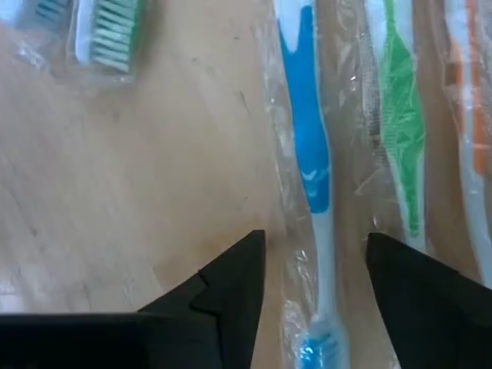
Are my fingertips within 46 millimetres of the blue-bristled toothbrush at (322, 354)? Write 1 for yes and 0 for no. 1
